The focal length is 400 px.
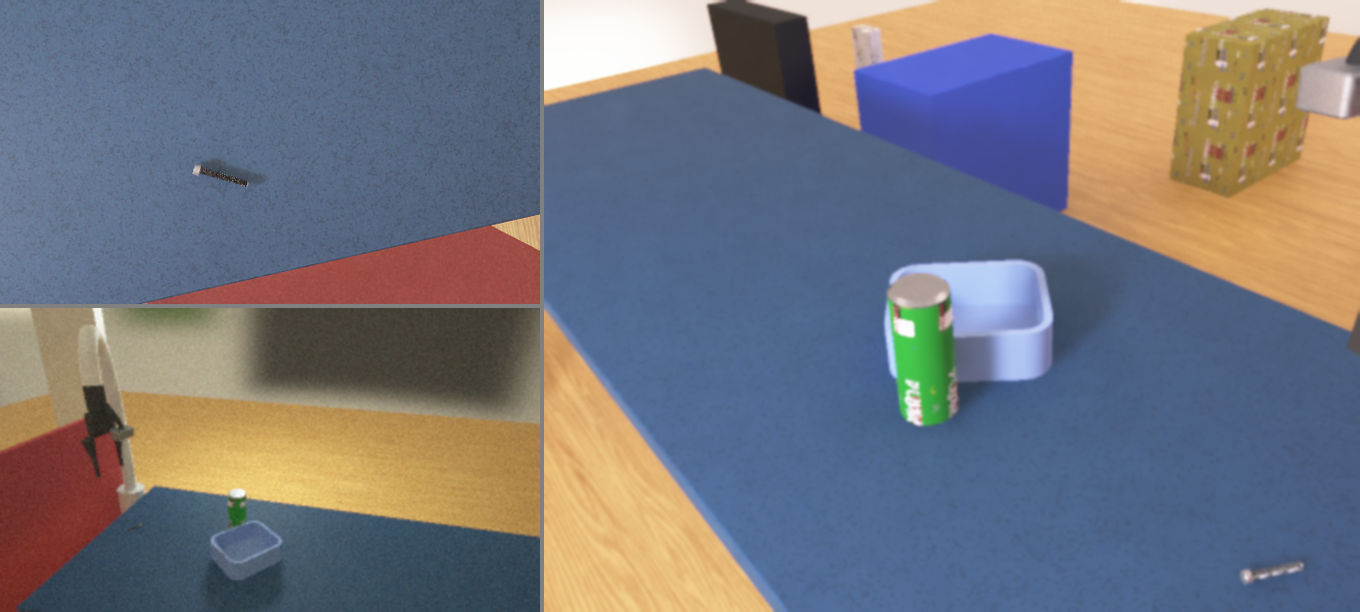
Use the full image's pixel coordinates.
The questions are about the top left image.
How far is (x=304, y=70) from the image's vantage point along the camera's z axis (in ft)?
1.008

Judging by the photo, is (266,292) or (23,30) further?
(266,292)

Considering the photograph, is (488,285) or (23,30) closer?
(23,30)

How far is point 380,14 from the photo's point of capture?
0.303m

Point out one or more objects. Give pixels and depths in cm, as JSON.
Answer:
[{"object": "bolt", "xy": [218, 175], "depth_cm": 30.8}]

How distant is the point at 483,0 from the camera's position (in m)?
0.303

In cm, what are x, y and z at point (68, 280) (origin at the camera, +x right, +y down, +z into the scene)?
(-16.3, 10.3, 32.3)

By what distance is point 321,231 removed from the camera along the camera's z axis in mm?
320

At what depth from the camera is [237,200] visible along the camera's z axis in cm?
31.7

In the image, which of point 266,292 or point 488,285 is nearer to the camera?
point 488,285

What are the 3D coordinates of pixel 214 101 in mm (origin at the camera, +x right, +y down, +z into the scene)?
(-43, -39, 309)

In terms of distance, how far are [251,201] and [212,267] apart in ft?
0.207

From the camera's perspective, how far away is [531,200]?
31.9 centimetres

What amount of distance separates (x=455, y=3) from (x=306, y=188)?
179mm

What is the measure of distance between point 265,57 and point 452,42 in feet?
0.469

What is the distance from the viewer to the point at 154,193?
1.038ft

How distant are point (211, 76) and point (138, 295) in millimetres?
186

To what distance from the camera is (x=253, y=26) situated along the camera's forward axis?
0.996 ft
